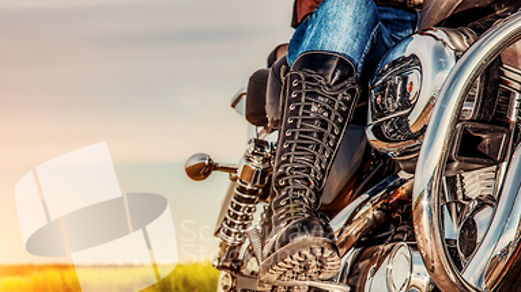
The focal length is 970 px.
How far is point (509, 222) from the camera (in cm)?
126.8
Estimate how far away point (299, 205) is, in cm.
150.7
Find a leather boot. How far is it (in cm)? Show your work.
Position in the image: (306, 166)
Opposite edges: (290, 280), (323, 55)
Span in pixels = √((323 - 290)² + (280 - 55)²) = 227 px
Real span ≈ 36.1 cm
Depth = focal length × real span / span in pixels = 970 × 36.1 / 227 = 154.3 cm
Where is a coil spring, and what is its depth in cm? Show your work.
Position in the image: (240, 213)
Opposite edges: (229, 243), (249, 184)
Span in pixels = √((249 - 229)² + (243 - 184)²) = 62 px
Real span ≈ 12.4 cm
Depth = focal length × real span / span in pixels = 970 × 12.4 / 62 = 194.0 cm
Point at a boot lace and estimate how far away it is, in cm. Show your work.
Position in the image: (309, 140)
Opposite edges: (291, 216), (324, 79)
Span in pixels = √((324 - 291)² + (216 - 79)²) = 141 px
Real span ≈ 22.4 cm
Depth = focal length × real span / span in pixels = 970 × 22.4 / 141 = 154.1 cm
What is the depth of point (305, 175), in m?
1.526
